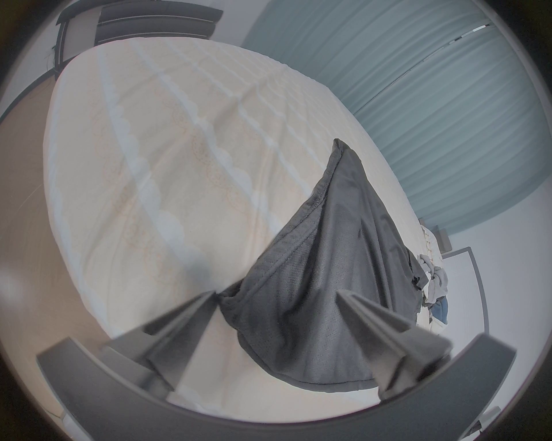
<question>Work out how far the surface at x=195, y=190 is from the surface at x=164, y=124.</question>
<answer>Close to 78 mm.</answer>
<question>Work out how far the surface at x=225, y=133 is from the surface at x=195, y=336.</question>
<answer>Close to 176 mm.</answer>
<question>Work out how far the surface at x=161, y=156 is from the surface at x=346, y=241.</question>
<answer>Close to 197 mm.</answer>
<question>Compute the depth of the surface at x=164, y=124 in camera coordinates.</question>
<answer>About 103 mm from the camera.</answer>
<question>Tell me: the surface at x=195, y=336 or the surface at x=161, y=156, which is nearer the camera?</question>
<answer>That would be the surface at x=195, y=336.</answer>
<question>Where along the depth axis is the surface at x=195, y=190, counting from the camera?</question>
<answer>It's 106 mm away.</answer>
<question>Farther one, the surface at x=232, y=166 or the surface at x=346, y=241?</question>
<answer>It would be the surface at x=346, y=241.</answer>
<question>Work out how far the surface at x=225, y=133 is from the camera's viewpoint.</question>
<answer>Approximately 141 mm.</answer>
